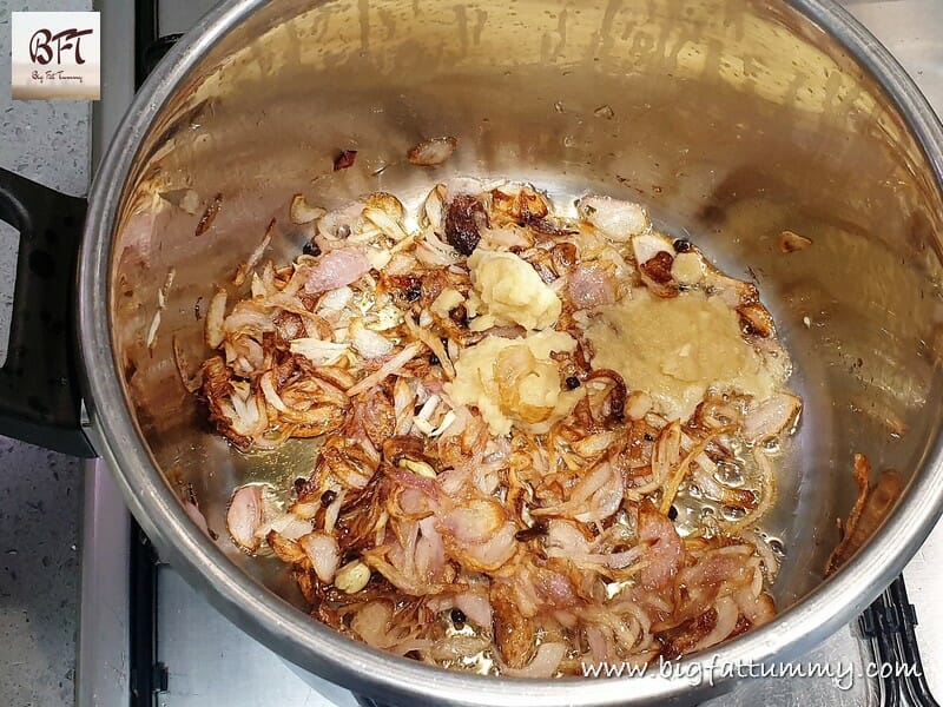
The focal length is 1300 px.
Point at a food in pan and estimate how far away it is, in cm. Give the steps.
Location: (507, 430)
Edge pixels: (210, 336), (766, 510)
Apparent span = sqrt((766 - 210)^2 + (510 - 336)^2) = 583 px
Physical span ≈ 18.5 cm
Depth = focal length * physical span / apparent span = 1300 * 18.5 / 583 = 41.3 cm
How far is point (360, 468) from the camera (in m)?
0.405
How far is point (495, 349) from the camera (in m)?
0.417
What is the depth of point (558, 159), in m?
0.456
